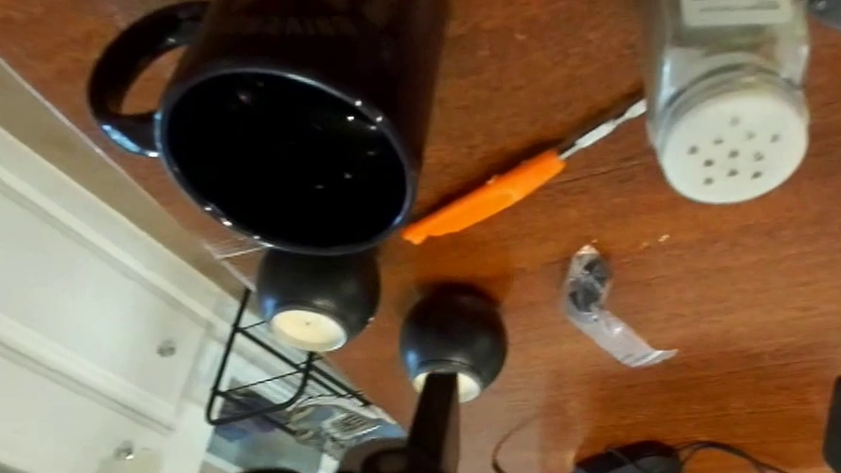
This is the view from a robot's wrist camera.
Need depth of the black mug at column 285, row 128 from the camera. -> 24.9 cm
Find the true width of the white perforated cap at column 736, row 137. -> 4.0 cm
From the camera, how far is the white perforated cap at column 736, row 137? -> 19.5 cm
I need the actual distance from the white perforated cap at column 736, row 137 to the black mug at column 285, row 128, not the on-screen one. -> 15.6 cm
